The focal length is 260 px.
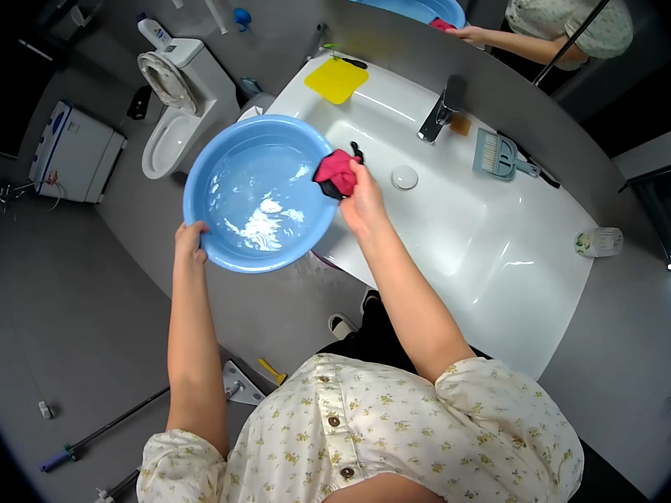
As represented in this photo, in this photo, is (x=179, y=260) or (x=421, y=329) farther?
(x=179, y=260)

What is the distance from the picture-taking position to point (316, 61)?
22.54 inches

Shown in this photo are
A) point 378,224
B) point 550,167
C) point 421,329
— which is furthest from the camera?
point 550,167

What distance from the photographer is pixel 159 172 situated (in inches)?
44.46

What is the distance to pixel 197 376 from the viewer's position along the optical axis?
297mm

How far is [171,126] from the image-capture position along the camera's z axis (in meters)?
1.131

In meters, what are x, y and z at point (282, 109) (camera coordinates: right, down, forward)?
(-0.144, -0.372, 0.593)

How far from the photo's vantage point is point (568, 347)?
0.457 meters

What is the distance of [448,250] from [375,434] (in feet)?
1.796

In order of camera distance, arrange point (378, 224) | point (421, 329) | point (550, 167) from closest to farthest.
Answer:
point (421, 329), point (378, 224), point (550, 167)

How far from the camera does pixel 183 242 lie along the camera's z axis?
413 millimetres

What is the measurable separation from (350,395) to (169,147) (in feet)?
4.920

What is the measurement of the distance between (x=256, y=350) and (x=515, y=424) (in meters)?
1.558

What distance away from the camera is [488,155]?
1.688ft

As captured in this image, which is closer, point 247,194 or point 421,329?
point 421,329

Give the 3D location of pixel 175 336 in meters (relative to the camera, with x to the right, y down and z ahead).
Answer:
(-0.251, 0.131, 0.331)

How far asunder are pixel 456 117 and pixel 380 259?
44.7 centimetres

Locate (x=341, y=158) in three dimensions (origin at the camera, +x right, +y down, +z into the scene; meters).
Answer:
(0.009, -0.152, 0.405)

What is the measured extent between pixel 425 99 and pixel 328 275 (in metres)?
1.022

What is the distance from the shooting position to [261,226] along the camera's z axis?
0.530 m

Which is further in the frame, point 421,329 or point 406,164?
point 406,164

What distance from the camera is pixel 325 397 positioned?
9.66 inches

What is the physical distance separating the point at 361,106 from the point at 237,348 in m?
1.507
